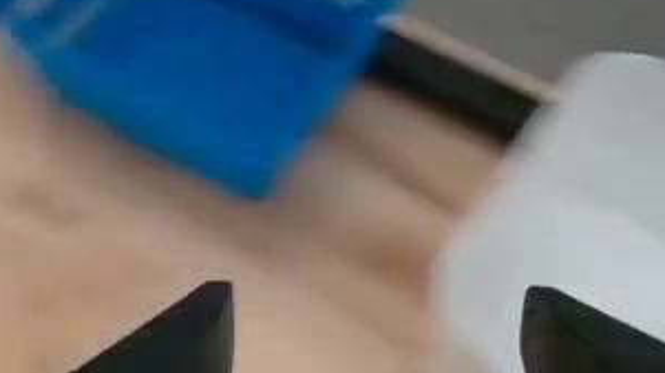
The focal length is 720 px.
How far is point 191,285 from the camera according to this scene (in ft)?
0.971

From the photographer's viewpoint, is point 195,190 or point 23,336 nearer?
point 23,336

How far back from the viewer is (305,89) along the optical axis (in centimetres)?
34.9

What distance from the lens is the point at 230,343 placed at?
104 mm

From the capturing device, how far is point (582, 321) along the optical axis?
89 millimetres

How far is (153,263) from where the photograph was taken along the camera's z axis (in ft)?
0.984

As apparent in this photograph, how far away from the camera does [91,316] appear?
286mm

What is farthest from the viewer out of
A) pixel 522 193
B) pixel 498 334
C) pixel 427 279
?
pixel 427 279

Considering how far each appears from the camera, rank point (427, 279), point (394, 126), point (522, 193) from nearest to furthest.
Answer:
point (522, 193) → point (427, 279) → point (394, 126)

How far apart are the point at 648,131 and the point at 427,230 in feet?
0.321

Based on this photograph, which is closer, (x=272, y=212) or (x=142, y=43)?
(x=272, y=212)

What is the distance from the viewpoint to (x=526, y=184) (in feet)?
0.838

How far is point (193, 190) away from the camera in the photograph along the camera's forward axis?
0.320m

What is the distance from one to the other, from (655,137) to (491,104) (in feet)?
0.257

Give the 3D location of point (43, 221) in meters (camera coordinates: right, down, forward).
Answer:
(-0.126, 0.015, 0.306)

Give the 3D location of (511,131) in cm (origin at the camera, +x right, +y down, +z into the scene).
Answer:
(8.4, -2.6, 34.0)

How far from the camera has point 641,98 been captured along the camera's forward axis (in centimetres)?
27.5

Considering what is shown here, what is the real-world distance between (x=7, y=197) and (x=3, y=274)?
38 mm

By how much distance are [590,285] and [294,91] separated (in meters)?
0.161

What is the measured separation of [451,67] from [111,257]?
18.1 centimetres

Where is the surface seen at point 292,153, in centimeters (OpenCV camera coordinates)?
(-1.5, -1.2, 27.2)

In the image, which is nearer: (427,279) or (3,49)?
(427,279)

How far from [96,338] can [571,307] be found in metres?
0.228
